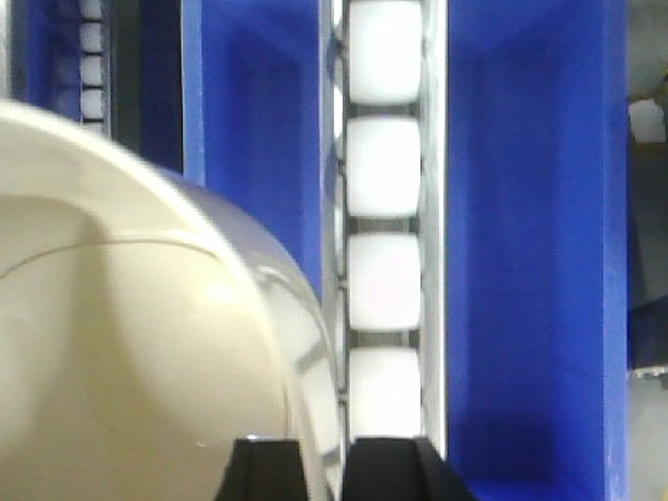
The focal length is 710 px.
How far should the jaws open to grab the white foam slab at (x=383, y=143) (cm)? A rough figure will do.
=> roughly 2 centimetres
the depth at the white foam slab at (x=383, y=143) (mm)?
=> The depth is 220 millimetres.
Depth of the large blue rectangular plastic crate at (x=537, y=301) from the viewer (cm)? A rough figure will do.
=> It's about 71 centimetres away.
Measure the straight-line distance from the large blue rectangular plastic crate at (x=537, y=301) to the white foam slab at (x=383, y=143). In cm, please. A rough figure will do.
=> Roughly 53 centimetres.
